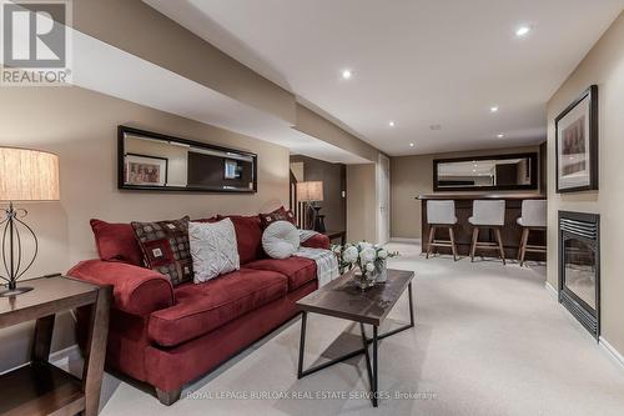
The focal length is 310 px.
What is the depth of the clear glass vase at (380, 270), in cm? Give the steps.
Edge pixels: (381, 260), (381, 283)
Physical size: about 17.4 cm
Apparent size = 283 - 260 = 23 px
Distance from the camera = focal length * physical size / apparent size = 310 * 17.4 / 23 = 234.5 cm
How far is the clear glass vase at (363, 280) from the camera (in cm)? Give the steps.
Edge pixels: (359, 267), (359, 288)
Physical size: about 15.2 cm
Apparent size = 288 - 267 = 21 px
Distance from the camera = focal length * physical size / apparent size = 310 * 15.2 / 21 = 224.4 cm
